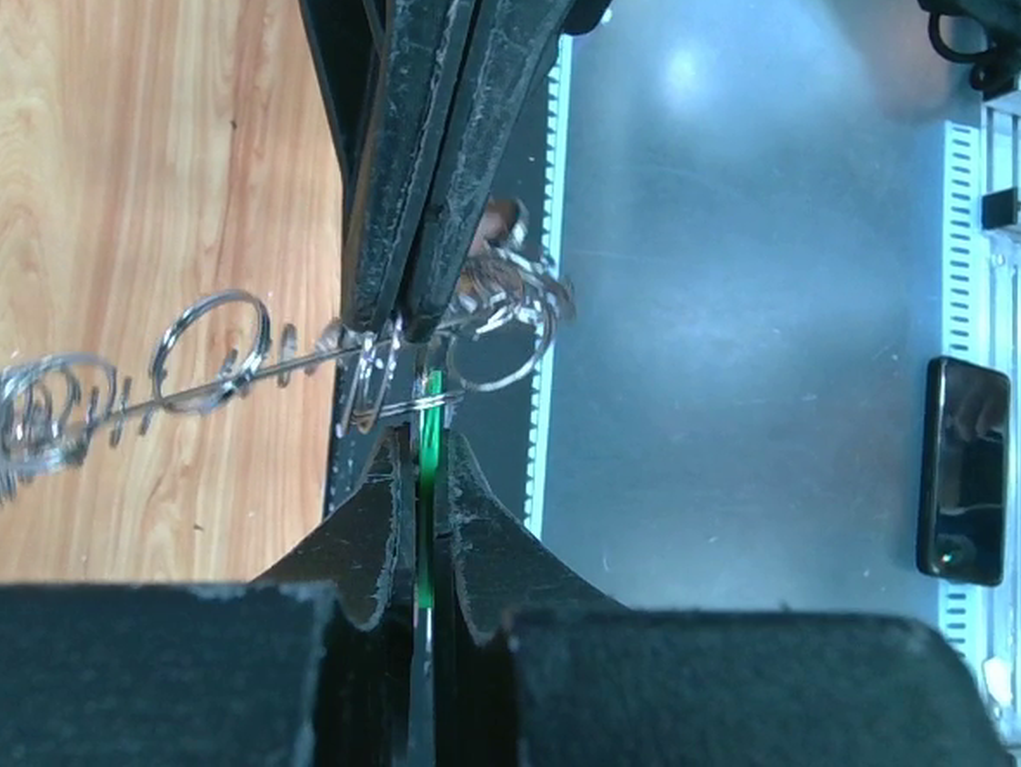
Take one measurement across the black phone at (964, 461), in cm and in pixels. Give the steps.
Real size ~ 16.4 cm
Edge pixels: (959, 581), (969, 363)
Size in pixels = sqrt((969 - 959)**2 + (581 - 363)**2) = 218 px
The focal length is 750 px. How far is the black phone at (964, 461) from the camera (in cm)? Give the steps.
Distance = focal length * real size / size in pixels = 750 * 16.4 / 218 = 56.4 cm
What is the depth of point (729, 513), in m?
0.49
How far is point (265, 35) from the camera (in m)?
0.42
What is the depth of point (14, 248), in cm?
36.8
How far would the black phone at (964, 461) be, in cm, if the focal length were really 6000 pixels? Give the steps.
Distance = focal length * real size / size in pixels = 6000 * 16.4 / 218 = 451.4 cm
